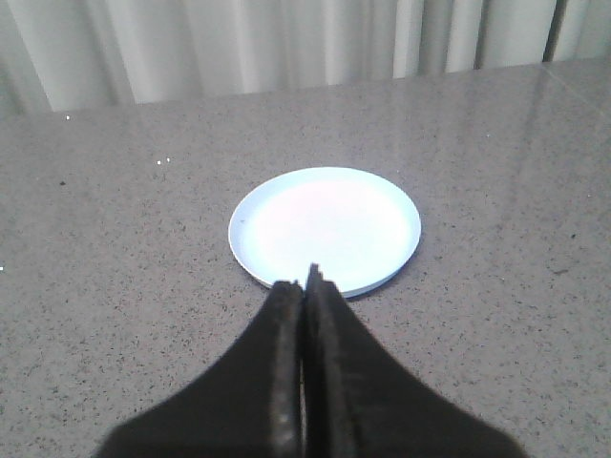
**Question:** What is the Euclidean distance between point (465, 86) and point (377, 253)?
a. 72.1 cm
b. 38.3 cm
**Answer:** b. 38.3 cm

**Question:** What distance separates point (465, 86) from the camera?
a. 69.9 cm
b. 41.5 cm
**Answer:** a. 69.9 cm

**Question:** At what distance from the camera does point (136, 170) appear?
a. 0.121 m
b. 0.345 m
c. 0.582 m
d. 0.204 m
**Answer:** c. 0.582 m

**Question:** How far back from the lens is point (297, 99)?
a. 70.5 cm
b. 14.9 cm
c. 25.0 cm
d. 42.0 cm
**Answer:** a. 70.5 cm

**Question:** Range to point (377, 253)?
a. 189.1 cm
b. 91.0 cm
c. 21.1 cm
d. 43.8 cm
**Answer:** d. 43.8 cm

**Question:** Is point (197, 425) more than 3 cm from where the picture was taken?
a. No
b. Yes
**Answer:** b. Yes

